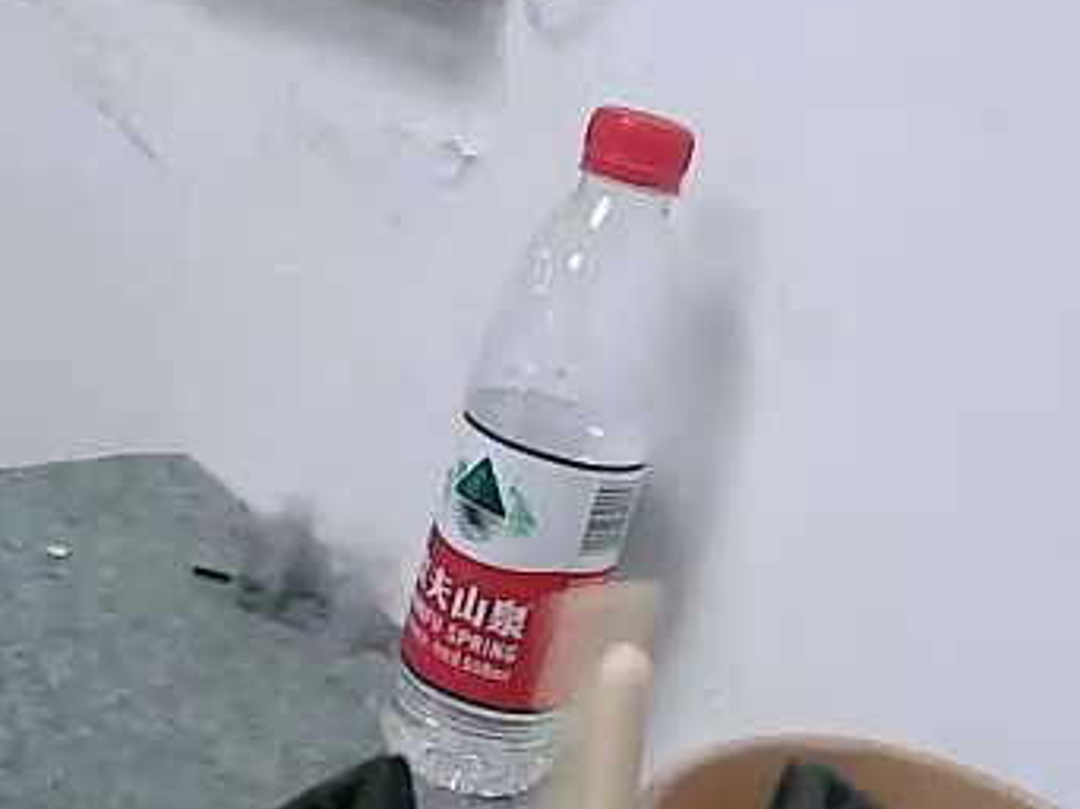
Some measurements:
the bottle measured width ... 5.8 cm
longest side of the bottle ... 21.4 cm
